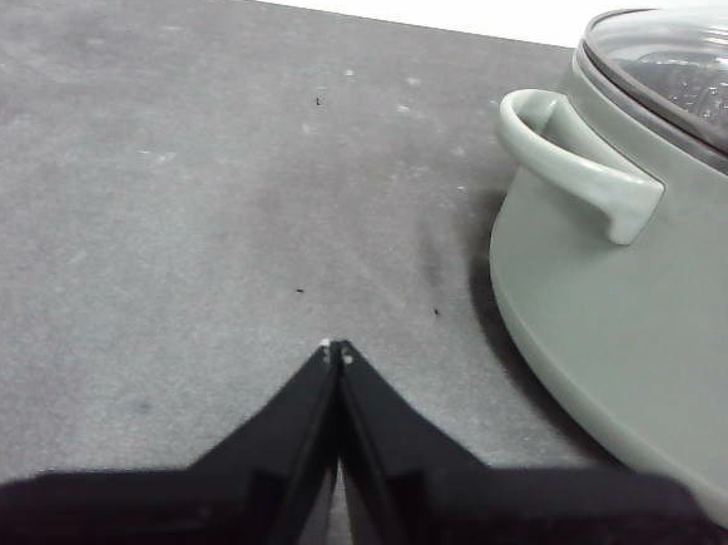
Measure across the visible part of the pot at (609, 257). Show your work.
Actual span ≈ 19.5 cm
Edge pixels: (608, 14), (608, 449)
Span in the image = 449 − 14 = 435 px
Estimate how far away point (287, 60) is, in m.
0.553
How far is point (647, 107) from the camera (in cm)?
18.8
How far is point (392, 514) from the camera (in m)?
0.070
